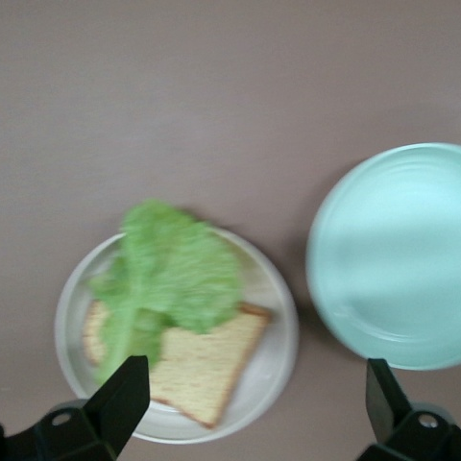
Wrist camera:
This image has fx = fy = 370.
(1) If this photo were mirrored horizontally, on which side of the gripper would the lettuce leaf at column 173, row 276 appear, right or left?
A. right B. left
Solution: A
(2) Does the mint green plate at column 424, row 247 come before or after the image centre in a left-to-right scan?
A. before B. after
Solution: B
